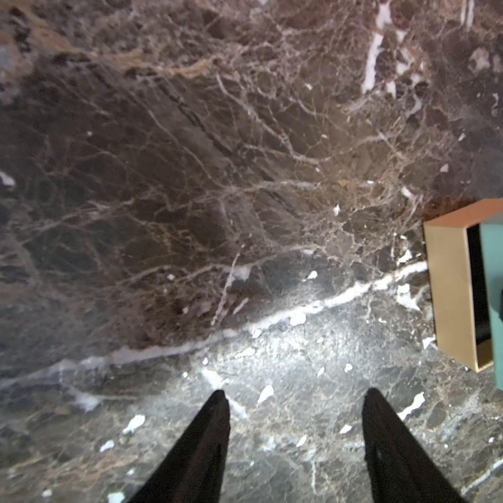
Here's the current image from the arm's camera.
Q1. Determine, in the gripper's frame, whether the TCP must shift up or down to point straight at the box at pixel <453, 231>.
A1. up

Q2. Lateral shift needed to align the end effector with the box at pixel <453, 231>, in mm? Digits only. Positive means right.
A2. +80

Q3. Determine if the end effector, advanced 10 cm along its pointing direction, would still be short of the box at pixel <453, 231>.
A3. no

